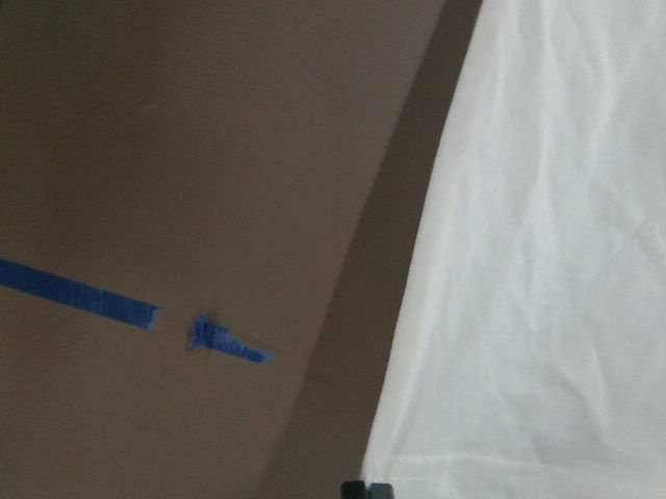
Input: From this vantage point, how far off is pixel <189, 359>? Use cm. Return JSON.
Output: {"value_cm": 19.1}
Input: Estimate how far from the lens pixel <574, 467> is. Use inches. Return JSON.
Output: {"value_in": 8.1}
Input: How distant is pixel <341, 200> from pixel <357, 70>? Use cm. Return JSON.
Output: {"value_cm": 5.0}
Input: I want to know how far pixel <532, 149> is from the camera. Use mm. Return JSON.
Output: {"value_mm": 193}
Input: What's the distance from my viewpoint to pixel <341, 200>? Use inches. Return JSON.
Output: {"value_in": 7.5}
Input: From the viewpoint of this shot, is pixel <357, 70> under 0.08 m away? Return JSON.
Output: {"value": false}
